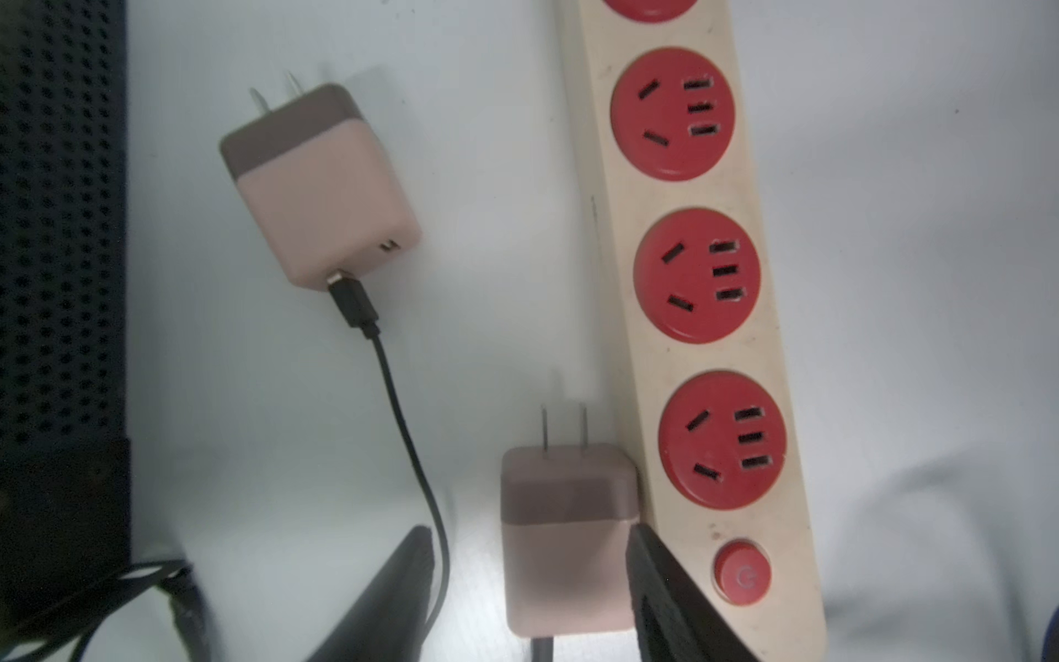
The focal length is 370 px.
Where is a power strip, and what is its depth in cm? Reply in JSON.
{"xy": [707, 439], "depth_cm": 10.7}
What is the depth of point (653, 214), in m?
0.110
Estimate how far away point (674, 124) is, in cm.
10.8
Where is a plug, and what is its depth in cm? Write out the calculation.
Pixel: (306, 161)
Edge pixels: (257, 223), (384, 151)
Size in pixels = sqrt((384 - 257)^2 + (223 - 151)^2) = 146 px
Real size ≈ 4.1 cm
Depth = focal length * real size / size in pixels = 370 * 4.1 / 146 = 10.4 cm
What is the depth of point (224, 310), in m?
0.131
